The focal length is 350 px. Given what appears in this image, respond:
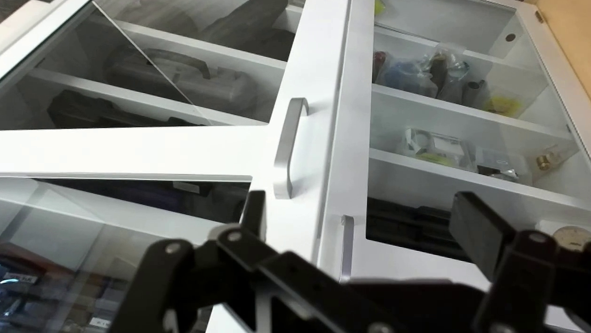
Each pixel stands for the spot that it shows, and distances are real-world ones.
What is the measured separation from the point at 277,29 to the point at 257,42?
0.09 metres

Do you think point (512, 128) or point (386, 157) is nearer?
point (386, 157)

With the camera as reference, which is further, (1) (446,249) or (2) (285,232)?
(1) (446,249)

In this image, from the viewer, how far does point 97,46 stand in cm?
75.3

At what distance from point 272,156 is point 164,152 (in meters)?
0.12

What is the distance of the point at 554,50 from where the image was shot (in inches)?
39.23

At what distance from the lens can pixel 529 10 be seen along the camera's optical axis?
3.761 feet

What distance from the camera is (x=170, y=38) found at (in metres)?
0.79

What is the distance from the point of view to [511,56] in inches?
46.29

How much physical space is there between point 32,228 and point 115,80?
1.207 feet

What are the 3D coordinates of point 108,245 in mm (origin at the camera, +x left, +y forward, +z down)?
(287, 532, 121)

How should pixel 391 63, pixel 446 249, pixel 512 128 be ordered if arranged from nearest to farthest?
pixel 446 249 → pixel 512 128 → pixel 391 63

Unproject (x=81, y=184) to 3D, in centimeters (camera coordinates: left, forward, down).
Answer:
(30.8, 49.8, 2.6)

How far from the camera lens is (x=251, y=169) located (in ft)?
1.03

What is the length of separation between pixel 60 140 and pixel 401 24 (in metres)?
1.19

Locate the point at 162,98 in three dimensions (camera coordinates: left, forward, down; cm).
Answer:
(25.9, 67.5, -13.2)

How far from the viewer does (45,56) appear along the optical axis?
0.63 m

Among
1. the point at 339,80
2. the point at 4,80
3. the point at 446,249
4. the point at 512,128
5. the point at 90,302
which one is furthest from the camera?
the point at 512,128

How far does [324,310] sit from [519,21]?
1359 mm

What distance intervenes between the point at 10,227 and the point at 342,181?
0.50 m

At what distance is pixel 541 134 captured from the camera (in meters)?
0.83

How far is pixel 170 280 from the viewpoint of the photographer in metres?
0.09

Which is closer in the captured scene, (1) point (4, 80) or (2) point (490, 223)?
(2) point (490, 223)
